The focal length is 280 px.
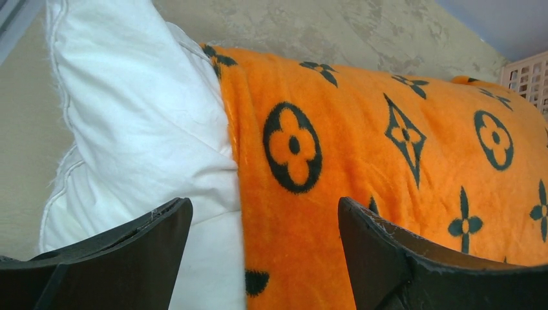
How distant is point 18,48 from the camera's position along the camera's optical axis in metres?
0.343

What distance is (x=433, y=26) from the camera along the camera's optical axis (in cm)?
56.6

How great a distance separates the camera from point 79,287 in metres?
0.065

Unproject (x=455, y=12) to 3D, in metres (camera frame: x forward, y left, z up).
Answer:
(0.583, -0.377, 0.308)

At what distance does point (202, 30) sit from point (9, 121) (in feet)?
0.894

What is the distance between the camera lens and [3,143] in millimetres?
332

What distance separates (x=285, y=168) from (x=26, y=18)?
0.404 m

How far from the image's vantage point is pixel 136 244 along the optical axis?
0.090 meters

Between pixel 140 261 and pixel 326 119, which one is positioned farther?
pixel 326 119

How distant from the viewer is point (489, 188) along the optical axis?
258mm

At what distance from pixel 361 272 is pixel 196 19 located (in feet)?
1.394

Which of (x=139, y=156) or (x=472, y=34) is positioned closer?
(x=139, y=156)

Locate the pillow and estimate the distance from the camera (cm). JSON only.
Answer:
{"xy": [142, 128], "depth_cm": 16.2}

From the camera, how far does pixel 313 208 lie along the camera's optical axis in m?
0.195

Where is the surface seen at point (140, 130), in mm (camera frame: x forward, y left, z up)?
(162, 81, 16)

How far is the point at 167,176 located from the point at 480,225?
27.0 centimetres

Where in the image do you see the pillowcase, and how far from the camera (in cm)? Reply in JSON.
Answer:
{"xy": [387, 161], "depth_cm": 21.9}

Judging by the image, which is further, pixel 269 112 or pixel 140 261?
pixel 269 112

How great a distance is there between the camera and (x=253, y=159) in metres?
0.185
